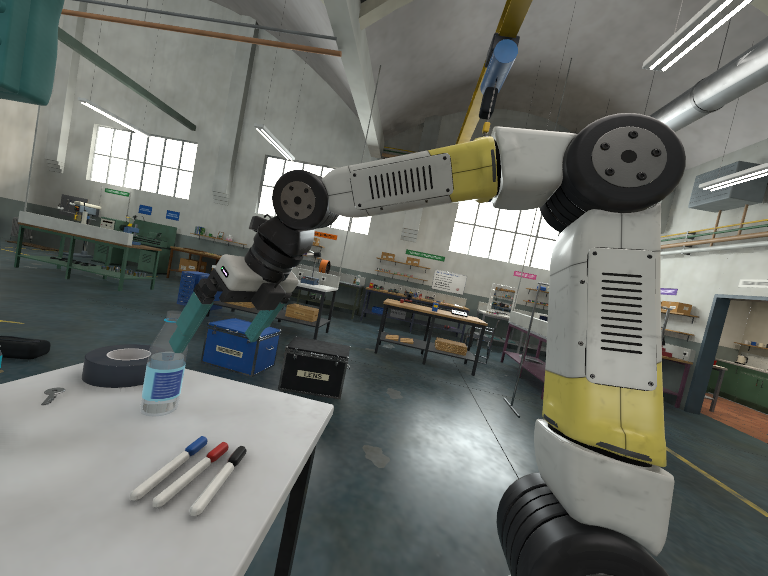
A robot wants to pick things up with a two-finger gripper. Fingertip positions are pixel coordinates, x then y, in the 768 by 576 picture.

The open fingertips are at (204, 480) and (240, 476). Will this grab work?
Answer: Yes

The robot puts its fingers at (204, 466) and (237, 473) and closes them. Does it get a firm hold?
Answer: No

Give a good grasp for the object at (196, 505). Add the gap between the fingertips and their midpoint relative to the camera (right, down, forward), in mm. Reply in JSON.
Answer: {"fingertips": [[208, 478], [232, 483]], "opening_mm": 37, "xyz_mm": [-248, 294, 432]}

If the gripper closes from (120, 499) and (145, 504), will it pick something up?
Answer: No

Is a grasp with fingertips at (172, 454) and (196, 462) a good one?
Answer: Yes

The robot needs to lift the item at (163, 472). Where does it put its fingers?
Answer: [[170, 457], [195, 466]]

